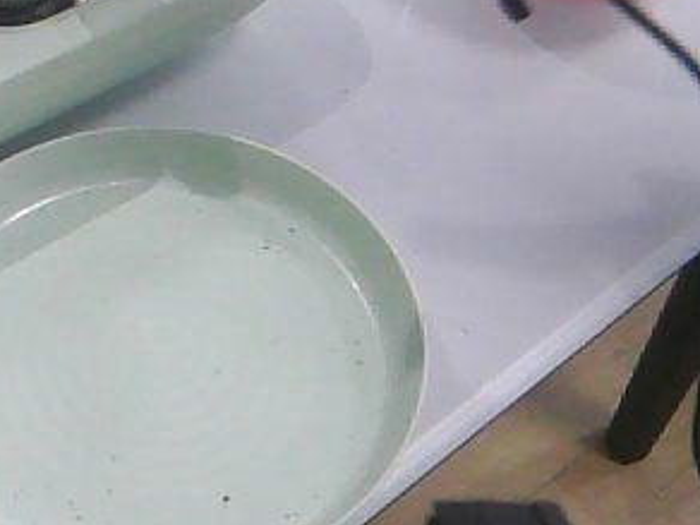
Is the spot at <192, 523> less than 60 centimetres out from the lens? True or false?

True.

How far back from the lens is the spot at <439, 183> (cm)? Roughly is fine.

Approximately 49 centimetres.

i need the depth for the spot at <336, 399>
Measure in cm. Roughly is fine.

Approximately 41 centimetres.

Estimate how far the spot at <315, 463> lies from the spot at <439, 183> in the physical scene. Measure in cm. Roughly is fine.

Approximately 15 centimetres.

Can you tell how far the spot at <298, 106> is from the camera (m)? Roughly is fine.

Approximately 0.50 metres.

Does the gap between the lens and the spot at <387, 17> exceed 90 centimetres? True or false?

False.

